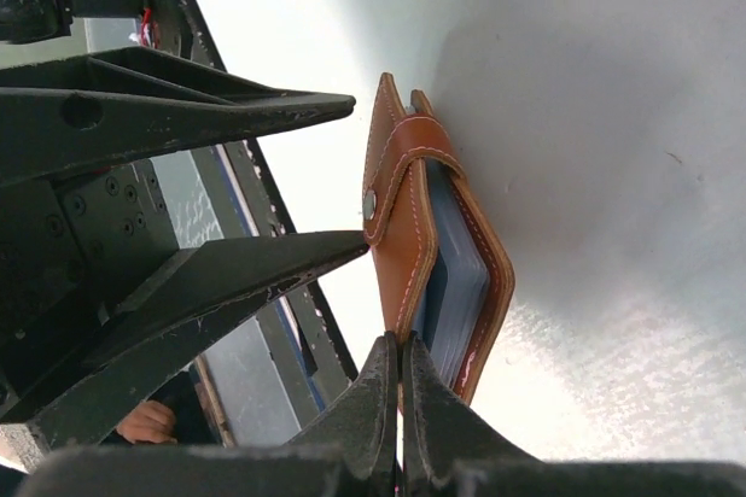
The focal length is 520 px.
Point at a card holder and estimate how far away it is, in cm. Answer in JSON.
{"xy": [435, 246], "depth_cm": 12.2}
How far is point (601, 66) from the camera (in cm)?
14.0
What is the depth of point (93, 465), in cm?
3.2
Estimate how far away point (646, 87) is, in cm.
13.2
